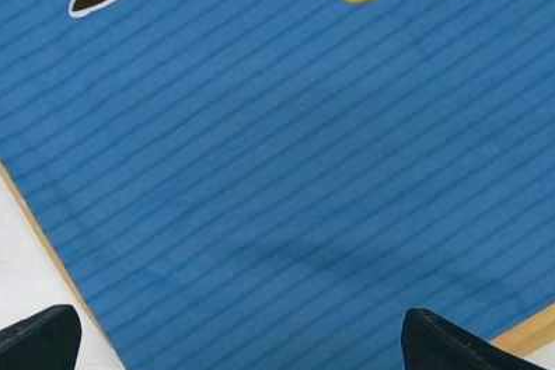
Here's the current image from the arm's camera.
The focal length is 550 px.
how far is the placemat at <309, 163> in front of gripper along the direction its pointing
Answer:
Approximately 15.6 cm.
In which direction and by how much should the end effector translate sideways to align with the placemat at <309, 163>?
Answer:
Right 3.2 cm.
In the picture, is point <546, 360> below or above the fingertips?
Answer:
Below.
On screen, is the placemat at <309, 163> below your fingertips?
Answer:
No.
